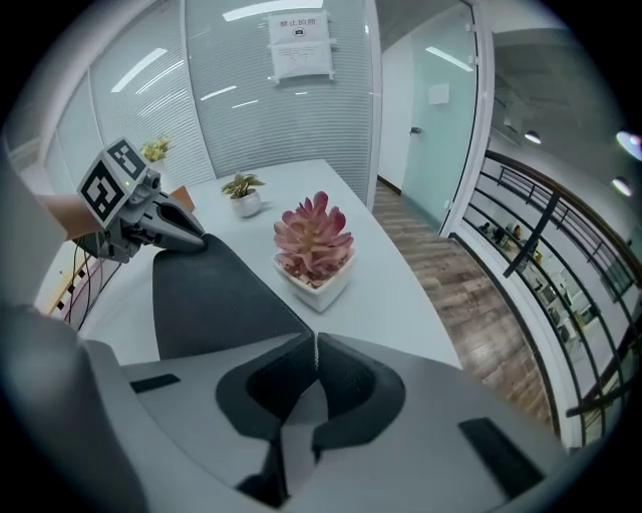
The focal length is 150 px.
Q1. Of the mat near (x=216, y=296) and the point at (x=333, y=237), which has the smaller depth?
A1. The point at (x=333, y=237).

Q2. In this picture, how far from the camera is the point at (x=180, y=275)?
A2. 15.5 centimetres.

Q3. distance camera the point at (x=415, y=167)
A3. 155.8 centimetres.

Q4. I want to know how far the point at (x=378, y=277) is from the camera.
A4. 14.9 centimetres.

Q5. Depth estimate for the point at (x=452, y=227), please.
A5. 131.6 centimetres.

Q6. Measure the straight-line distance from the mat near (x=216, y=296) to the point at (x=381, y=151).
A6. 297.6 centimetres.

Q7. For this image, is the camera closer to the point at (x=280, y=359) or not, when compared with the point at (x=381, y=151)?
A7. Yes.

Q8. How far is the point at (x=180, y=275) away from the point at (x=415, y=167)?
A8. 230.8 centimetres.

